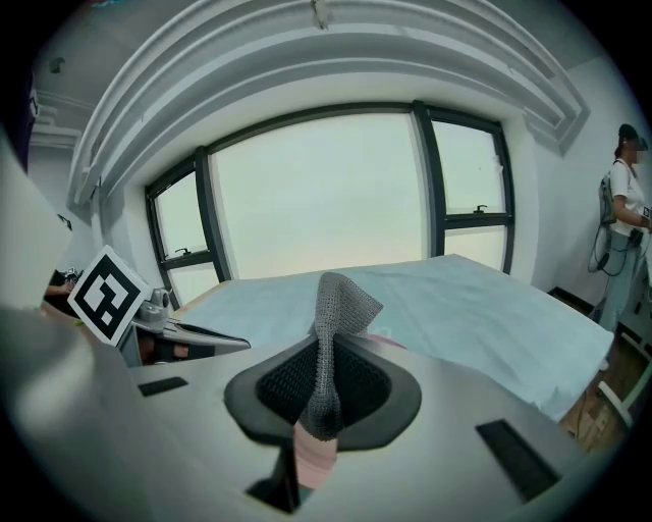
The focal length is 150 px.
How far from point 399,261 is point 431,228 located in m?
0.338

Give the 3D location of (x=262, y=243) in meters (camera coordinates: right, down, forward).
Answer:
(-0.493, -0.126, 1.145)

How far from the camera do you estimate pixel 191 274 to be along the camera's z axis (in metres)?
1.231

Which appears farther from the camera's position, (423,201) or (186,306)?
(423,201)

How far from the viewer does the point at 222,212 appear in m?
1.097

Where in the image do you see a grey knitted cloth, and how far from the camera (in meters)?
(334,307), 0.107 meters

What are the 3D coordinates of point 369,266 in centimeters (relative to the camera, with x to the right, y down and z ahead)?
(21.9, 3.7, 75.6)

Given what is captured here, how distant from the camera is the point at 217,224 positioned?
1093 mm

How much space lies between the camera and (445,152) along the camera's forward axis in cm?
84.7

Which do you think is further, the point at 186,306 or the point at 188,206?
the point at 188,206

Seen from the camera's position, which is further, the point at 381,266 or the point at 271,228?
the point at 271,228

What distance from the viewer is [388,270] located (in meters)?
0.656

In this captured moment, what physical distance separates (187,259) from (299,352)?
5.564 feet

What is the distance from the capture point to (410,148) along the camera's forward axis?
2.944 ft

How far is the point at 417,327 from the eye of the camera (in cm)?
29.7

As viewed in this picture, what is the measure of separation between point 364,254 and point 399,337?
34.33 inches

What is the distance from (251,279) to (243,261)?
466 millimetres

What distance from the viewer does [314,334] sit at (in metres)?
0.100
